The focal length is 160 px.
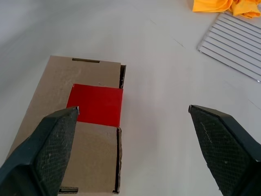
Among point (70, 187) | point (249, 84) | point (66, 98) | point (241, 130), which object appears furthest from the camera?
point (249, 84)

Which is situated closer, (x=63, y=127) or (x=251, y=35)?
(x=63, y=127)

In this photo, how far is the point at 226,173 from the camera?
66mm

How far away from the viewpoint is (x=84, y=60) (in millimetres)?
201

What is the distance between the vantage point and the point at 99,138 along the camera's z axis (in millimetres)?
142

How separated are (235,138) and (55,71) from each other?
0.594 ft

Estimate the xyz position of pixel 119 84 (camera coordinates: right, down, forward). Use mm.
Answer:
(-9, -15, 186)

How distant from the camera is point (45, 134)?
0.211 feet

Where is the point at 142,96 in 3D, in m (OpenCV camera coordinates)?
(0.022, -0.002, 0.244)

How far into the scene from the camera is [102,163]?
0.130 meters

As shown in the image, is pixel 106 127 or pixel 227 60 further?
pixel 227 60

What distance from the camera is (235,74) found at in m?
0.300

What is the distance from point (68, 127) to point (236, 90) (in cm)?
29.3

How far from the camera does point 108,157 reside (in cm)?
13.3

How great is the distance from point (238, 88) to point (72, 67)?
0.278 meters

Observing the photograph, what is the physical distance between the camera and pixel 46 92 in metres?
0.166

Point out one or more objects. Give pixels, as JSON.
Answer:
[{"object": "red tape", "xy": [95, 104]}]

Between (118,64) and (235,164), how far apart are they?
0.163 meters
